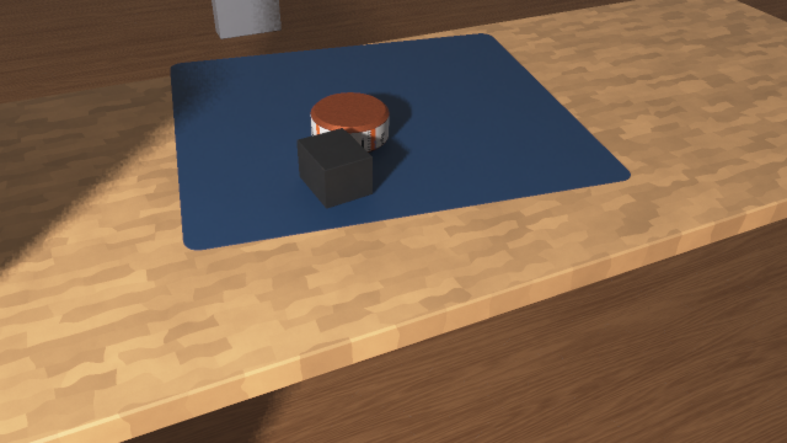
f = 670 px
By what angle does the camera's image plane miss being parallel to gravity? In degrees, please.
38°
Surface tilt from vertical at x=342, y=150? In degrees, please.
90°
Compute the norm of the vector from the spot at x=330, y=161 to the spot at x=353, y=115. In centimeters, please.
11 cm
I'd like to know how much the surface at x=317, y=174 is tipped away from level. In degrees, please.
89°
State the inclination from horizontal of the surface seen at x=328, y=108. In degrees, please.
0°
